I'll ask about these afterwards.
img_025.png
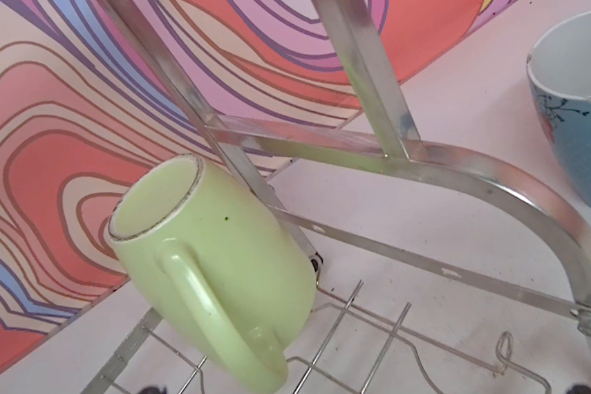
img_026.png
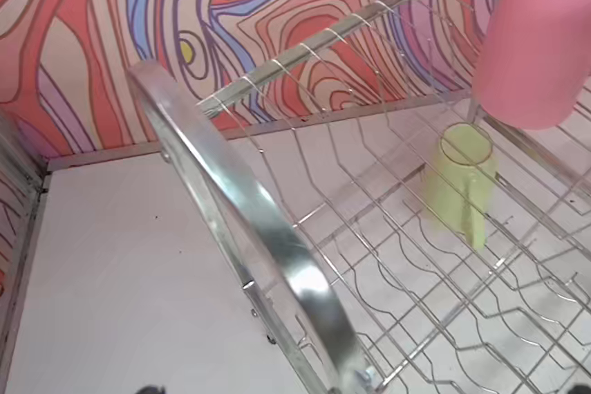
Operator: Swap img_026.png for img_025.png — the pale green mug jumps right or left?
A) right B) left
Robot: B
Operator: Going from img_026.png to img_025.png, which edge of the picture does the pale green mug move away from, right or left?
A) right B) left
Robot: A
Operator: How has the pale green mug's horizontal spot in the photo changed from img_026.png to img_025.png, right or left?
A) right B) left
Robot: B
